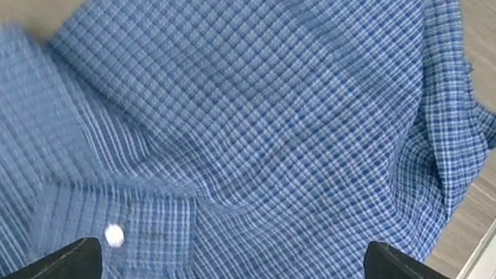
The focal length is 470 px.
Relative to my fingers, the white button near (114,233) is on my left.
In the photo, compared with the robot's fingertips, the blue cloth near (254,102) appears higher.
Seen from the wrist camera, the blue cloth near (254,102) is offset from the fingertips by 0.014 m right.
